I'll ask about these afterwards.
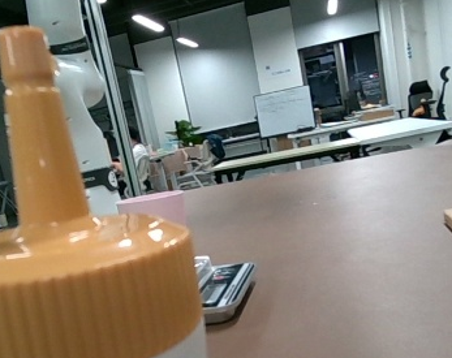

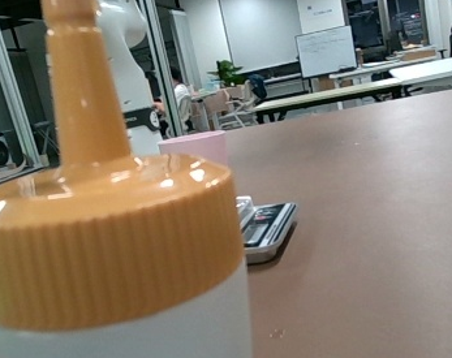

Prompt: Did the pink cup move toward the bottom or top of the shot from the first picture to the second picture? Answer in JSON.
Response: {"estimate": "top"}

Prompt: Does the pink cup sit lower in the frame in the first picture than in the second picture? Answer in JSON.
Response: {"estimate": "yes"}

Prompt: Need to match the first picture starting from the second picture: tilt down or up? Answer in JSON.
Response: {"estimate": "up"}

